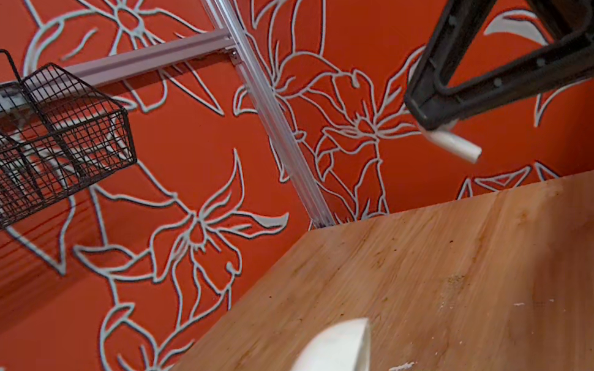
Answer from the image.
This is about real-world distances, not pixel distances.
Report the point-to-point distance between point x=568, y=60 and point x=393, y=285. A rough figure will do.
About 438 mm
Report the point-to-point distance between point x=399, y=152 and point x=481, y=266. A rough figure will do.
About 393 mm
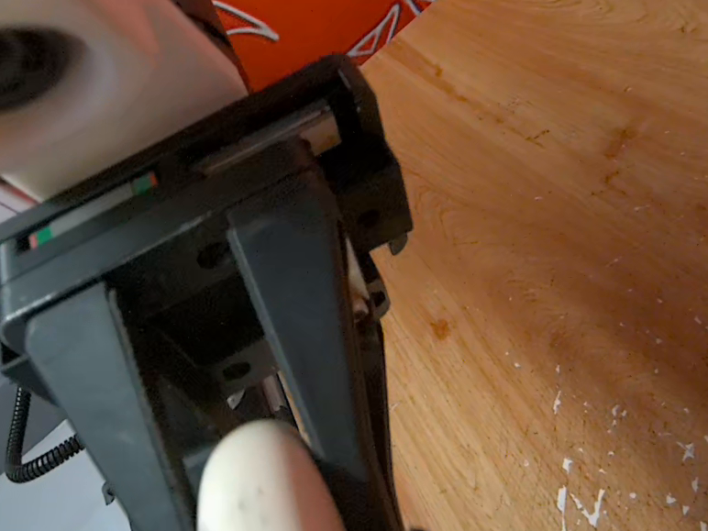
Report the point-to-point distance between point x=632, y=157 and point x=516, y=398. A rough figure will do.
About 172 mm
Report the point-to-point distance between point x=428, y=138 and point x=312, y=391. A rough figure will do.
About 452 mm
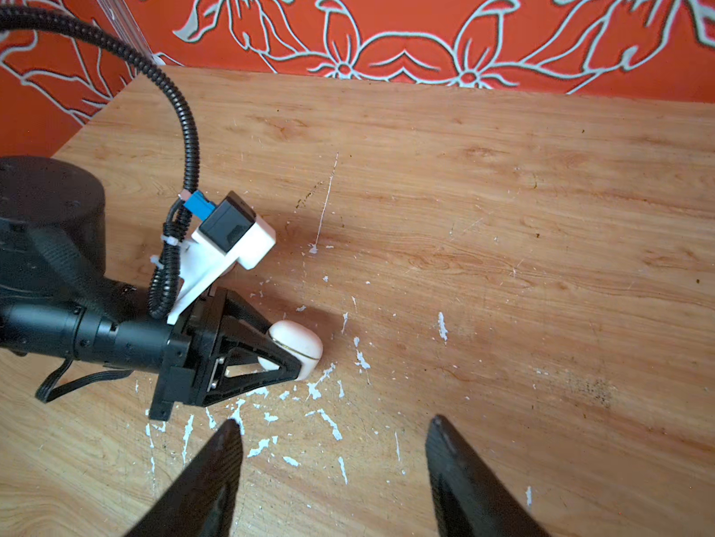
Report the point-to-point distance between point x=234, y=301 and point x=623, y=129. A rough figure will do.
About 568 mm
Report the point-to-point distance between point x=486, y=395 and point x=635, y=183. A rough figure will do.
About 334 mm
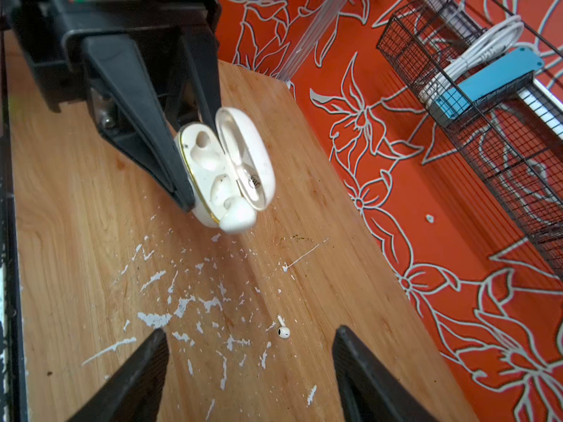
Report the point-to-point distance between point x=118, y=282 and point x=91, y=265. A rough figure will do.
About 34 mm
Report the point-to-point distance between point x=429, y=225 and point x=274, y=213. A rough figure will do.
About 419 mm
